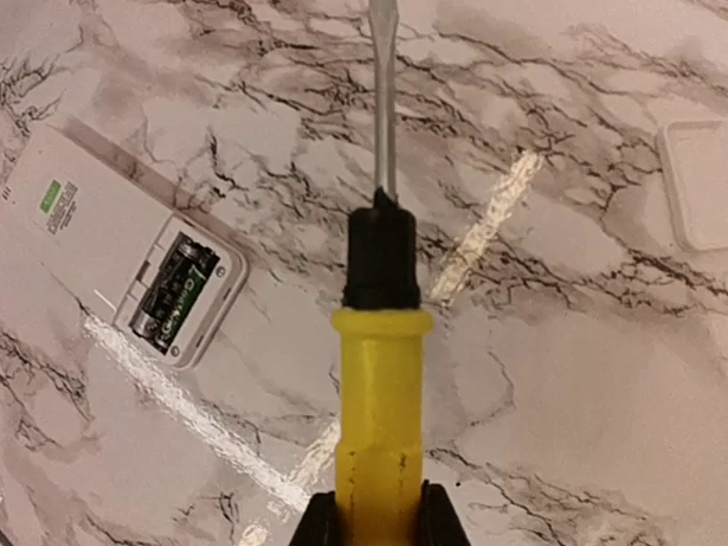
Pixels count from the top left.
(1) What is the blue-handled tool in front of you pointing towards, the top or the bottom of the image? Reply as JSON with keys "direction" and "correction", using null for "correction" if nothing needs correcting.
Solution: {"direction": "top", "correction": "The tool's handle is yellow and black, not blue."}
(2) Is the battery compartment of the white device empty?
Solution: No, batteries are inside.
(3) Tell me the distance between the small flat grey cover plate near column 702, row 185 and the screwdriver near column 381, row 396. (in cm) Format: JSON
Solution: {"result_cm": 17.5}
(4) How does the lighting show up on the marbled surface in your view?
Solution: It leaves bright, streak-like reflections on the glossy surface.
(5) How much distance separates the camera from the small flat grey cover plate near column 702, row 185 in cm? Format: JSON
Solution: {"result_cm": 16.8}
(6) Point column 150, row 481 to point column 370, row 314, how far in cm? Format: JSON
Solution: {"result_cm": 16.2}
